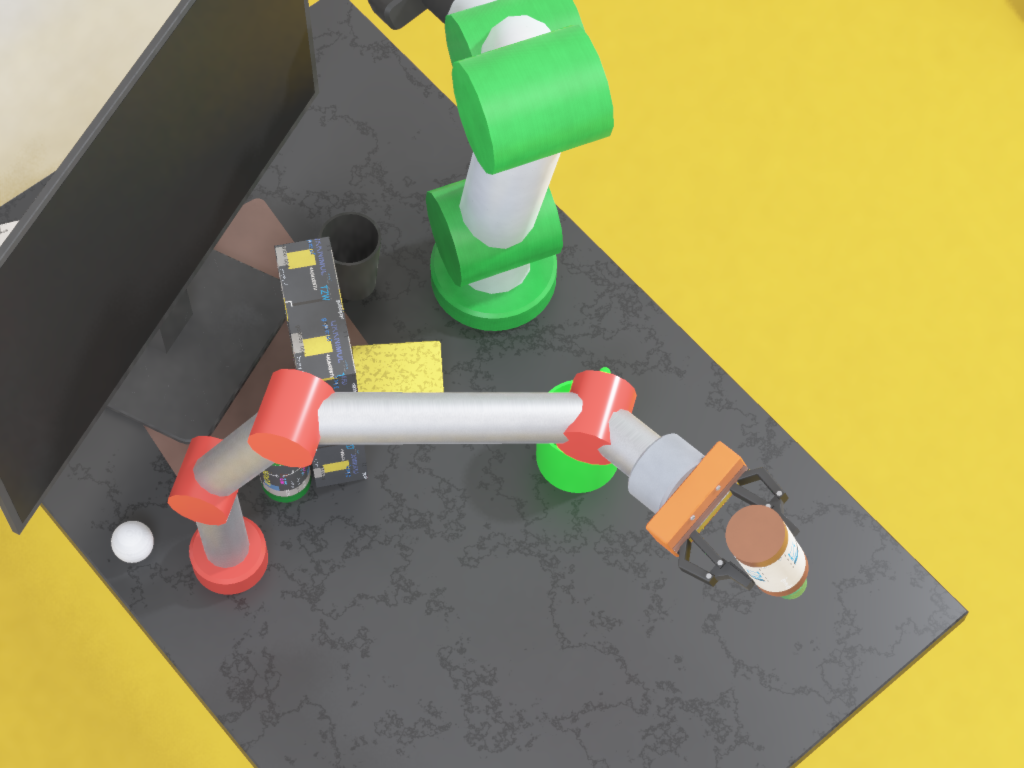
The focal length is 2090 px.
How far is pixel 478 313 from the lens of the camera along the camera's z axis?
225.6 cm

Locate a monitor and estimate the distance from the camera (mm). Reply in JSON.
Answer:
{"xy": [145, 244], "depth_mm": 2053}

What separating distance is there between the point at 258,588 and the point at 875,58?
6.120 feet

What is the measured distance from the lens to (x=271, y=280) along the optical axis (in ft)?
7.541

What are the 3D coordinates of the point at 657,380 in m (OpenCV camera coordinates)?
(0.157, -0.004, 2.258)

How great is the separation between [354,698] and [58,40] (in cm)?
89.9

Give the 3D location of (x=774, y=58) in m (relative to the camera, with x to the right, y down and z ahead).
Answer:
(0.451, -0.559, 3.589)

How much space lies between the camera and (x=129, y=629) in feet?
10.130

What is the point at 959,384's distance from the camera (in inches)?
129.75

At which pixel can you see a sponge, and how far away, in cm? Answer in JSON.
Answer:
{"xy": [399, 367], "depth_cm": 223.2}

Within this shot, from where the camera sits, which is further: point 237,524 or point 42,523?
point 42,523

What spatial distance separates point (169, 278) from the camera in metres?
2.146

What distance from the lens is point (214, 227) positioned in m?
2.202

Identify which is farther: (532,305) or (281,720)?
(532,305)

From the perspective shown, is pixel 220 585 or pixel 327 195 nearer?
pixel 220 585

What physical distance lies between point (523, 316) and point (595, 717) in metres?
0.453

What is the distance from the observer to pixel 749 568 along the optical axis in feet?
5.685

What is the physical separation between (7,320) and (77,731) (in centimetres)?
131.0

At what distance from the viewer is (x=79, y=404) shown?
206.8cm
